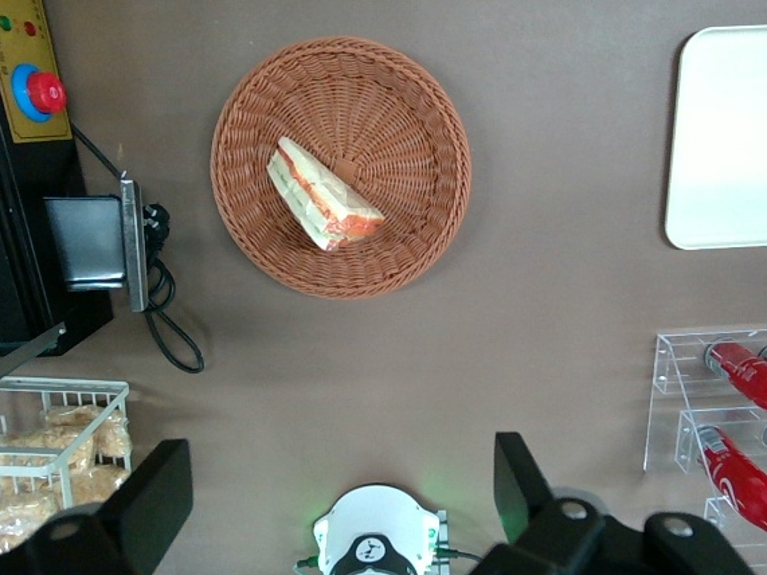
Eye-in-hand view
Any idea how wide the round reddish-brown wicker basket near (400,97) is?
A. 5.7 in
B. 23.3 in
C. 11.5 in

C. 11.5 in

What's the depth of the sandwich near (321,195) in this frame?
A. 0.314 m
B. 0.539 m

B. 0.539 m

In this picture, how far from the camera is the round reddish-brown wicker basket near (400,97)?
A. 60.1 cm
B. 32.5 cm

A. 60.1 cm

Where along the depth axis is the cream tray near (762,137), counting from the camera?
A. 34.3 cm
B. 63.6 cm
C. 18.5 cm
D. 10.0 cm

B. 63.6 cm

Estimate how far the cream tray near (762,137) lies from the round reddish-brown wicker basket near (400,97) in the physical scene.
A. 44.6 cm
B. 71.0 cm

A. 44.6 cm

